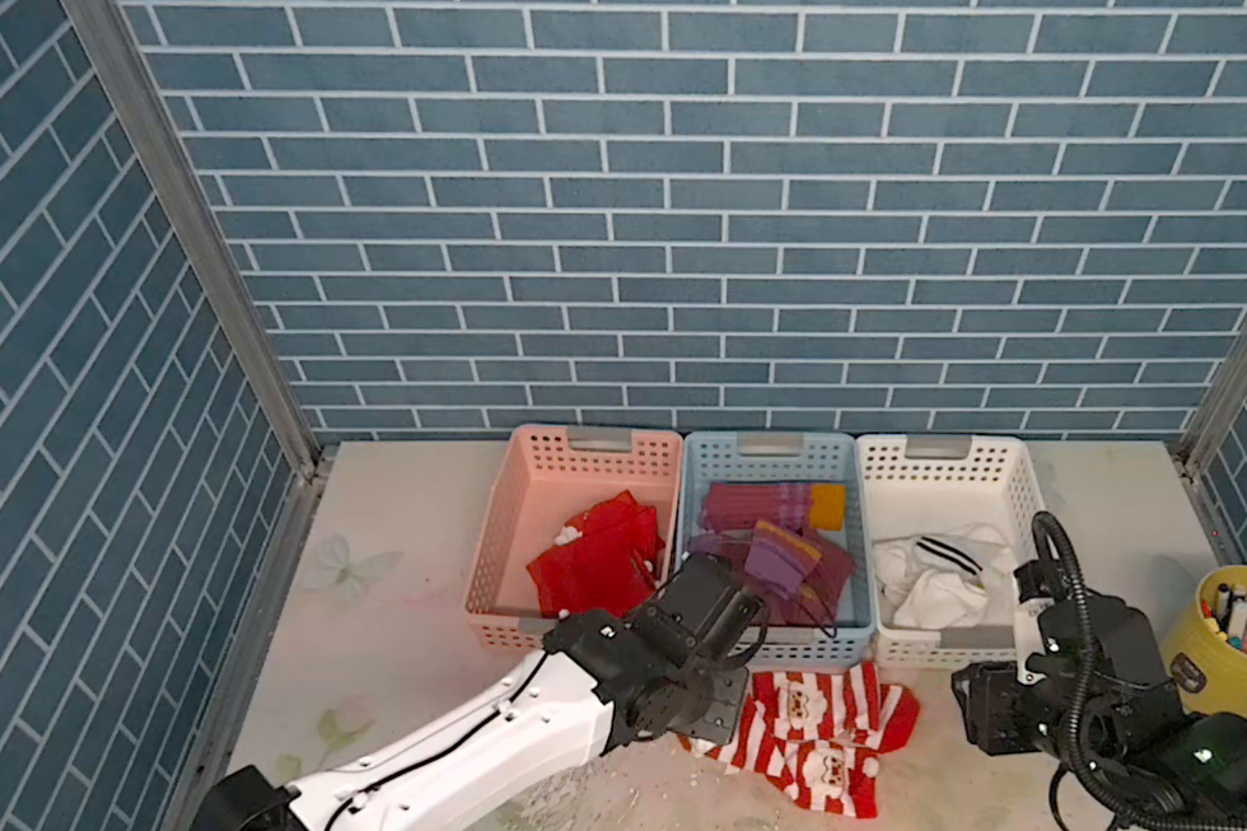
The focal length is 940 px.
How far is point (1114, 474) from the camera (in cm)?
123.7
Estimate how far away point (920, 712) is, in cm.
97.5
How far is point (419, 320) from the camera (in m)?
1.111
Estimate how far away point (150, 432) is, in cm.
93.9
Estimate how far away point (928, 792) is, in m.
0.942
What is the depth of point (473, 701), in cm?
53.1
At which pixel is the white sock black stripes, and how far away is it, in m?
(947, 587), 1.005 m
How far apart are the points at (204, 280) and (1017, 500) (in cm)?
96.7
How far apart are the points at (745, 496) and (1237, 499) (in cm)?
63.5
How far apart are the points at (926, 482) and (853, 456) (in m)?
0.118
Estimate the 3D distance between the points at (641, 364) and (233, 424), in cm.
48.6
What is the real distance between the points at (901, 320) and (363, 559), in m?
0.702
